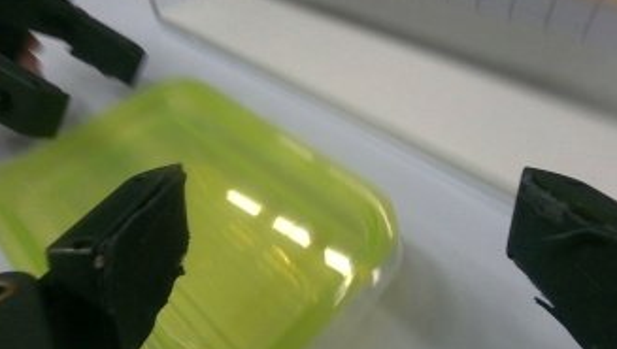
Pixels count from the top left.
**Find the depth of the lid at (217, 227). Measure in millimetres. Tell me briefly.**
Estimated at 210 millimetres.

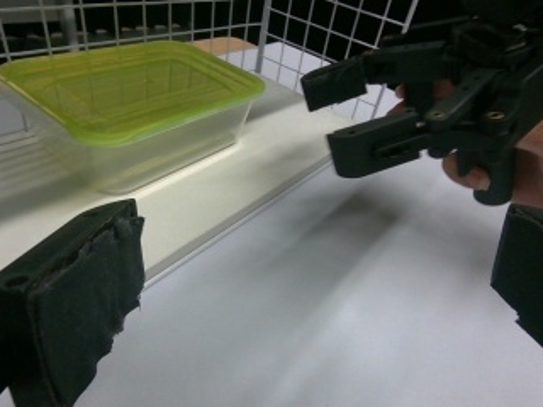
**Find the depth of the spot at (457, 116). Measure in millimetres. Tell me briefly.**
Estimated at 153 millimetres.

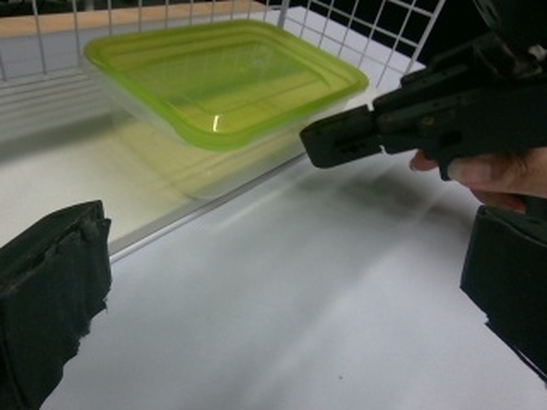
**Find the depth of the spot at (81, 82). Measure in millimetres. Tell me briefly.**
Estimated at 251 millimetres.

